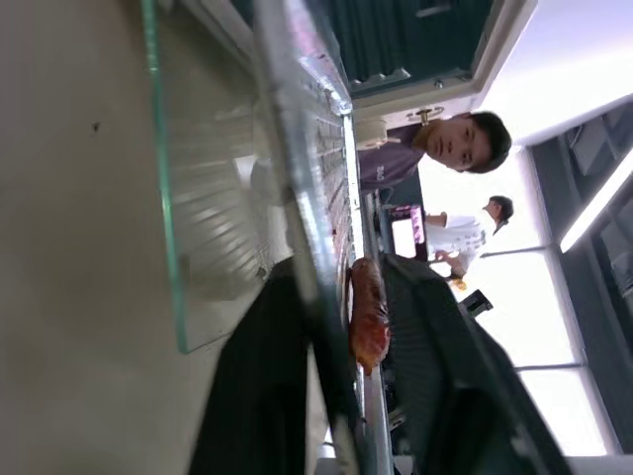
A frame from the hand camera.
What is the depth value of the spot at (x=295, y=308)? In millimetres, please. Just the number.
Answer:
69
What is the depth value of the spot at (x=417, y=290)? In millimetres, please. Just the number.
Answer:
72
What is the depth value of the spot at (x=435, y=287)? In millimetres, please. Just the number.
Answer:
73
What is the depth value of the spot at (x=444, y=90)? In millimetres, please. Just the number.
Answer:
352
